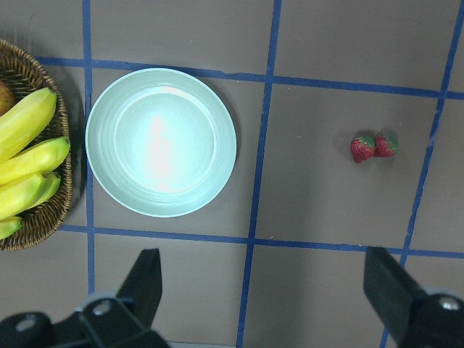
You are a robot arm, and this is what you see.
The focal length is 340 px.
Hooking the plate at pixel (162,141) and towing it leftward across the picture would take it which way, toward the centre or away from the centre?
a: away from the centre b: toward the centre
a: away from the centre
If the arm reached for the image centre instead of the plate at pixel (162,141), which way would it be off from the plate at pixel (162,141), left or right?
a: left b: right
b: right
